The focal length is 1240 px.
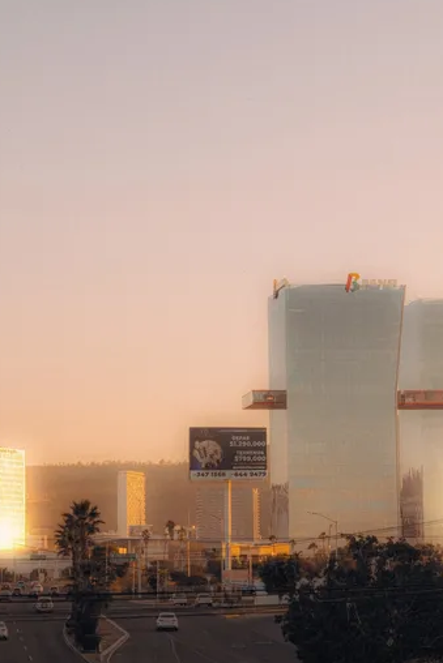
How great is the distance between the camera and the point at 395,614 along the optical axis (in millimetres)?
48083

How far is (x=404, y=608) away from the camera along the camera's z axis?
168ft

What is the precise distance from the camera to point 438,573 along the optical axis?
71.1 meters

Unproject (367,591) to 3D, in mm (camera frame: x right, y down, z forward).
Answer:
(5765, 10279, 48407)

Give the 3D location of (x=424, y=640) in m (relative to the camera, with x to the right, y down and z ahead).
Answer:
(10.77, 16.45, 65.24)

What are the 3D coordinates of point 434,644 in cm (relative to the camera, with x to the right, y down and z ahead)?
(1130, 1661, 6504)

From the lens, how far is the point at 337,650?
45946 millimetres

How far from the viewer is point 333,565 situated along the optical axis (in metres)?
52.8

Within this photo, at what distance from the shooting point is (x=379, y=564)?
224ft

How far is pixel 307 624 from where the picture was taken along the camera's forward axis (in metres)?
47.6

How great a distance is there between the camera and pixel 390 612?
47283 mm

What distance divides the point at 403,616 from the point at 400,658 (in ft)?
8.69

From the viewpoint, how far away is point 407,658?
52.9m
